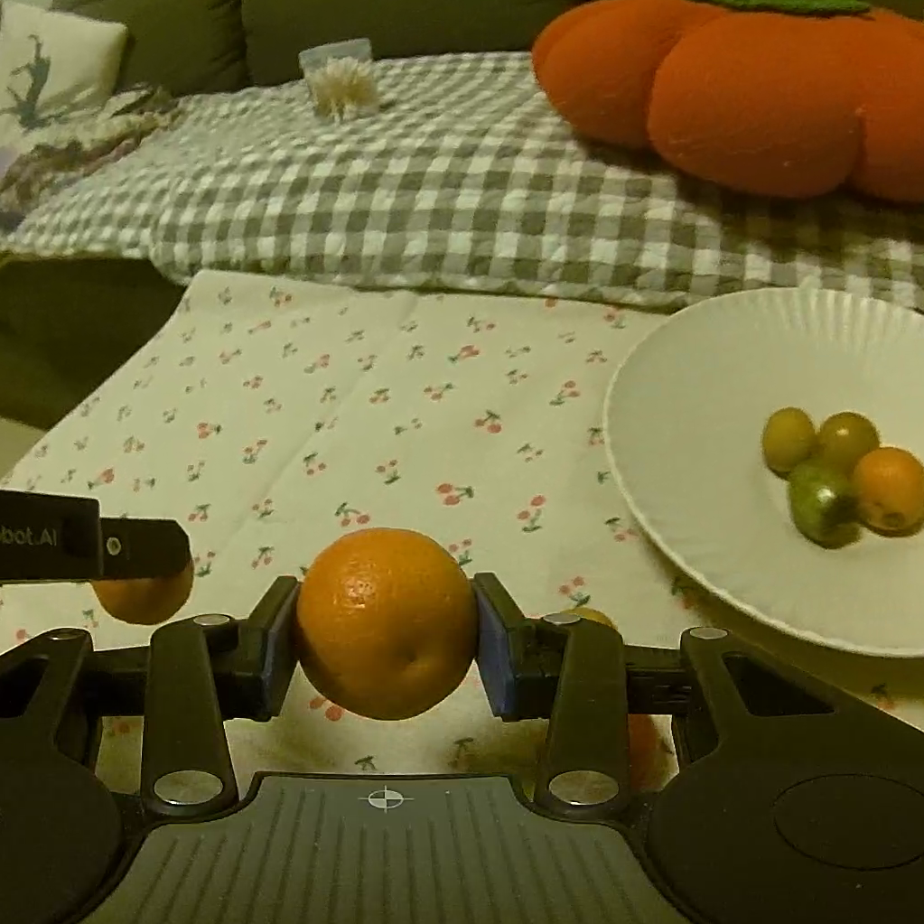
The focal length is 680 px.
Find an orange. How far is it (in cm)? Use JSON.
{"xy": [384, 604], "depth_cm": 11.3}
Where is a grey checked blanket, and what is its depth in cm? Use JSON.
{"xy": [469, 189], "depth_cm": 42.4}
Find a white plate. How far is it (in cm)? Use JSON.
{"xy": [690, 401], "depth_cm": 27.7}
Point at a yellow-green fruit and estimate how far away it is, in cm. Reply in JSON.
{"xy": [790, 437], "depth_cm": 24.7}
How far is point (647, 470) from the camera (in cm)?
24.3
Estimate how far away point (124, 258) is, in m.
0.577
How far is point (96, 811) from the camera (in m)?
0.051
